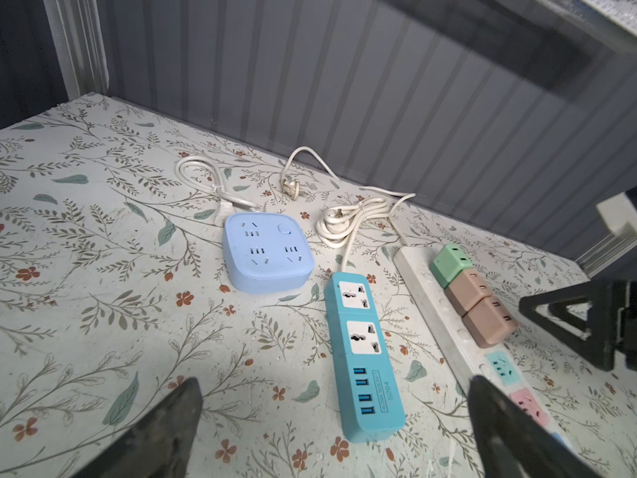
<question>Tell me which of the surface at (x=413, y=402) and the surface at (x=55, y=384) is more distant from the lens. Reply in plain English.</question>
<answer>The surface at (x=413, y=402) is farther.</answer>
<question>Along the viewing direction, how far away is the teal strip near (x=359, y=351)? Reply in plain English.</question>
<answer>Estimated at 26.4 centimetres.</answer>
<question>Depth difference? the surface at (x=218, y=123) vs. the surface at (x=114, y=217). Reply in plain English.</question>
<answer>Depth difference is 23.1 centimetres.</answer>
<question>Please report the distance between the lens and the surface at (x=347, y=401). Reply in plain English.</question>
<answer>That's 24.1 centimetres.</answer>
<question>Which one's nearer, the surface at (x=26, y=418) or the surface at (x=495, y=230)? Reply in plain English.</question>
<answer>The surface at (x=26, y=418), it seems.</answer>
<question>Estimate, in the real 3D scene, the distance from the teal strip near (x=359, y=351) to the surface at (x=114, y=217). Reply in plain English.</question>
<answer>Around 30.8 centimetres.</answer>
